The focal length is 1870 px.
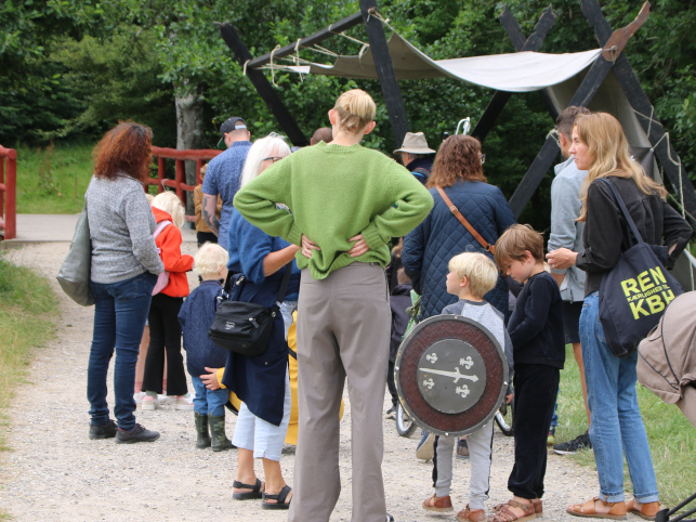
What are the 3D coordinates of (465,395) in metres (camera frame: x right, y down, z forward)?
(0.50, 0.57, 7.93)

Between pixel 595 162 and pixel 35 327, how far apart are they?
9936mm

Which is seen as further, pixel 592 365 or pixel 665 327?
pixel 592 365

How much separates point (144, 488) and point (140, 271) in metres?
2.00

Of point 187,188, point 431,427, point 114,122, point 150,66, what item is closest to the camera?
point 431,427

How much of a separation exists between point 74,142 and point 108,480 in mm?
51821

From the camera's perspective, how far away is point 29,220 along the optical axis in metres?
37.6

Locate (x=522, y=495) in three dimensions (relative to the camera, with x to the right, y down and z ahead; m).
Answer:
(0.78, 1.05, 8.40)

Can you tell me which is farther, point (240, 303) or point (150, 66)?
point (150, 66)

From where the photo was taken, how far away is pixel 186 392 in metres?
13.3

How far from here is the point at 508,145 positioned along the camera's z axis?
108 feet

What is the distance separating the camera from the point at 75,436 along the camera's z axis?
1128 centimetres

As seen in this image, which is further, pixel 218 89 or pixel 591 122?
pixel 218 89

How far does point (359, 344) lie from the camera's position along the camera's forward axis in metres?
7.79

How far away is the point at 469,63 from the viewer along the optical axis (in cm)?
1613

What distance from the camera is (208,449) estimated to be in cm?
1105

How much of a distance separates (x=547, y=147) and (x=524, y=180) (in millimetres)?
458

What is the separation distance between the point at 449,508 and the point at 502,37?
891 inches

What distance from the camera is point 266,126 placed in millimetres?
23544

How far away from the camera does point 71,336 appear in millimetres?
17808

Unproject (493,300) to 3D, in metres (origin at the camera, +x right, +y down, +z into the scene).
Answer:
(0.75, 0.20, 9.71)

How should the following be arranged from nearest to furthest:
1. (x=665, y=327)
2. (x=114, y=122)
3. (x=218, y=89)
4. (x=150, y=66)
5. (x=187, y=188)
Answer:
(x=665, y=327) < (x=218, y=89) < (x=187, y=188) < (x=150, y=66) < (x=114, y=122)

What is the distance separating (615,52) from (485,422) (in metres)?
5.95
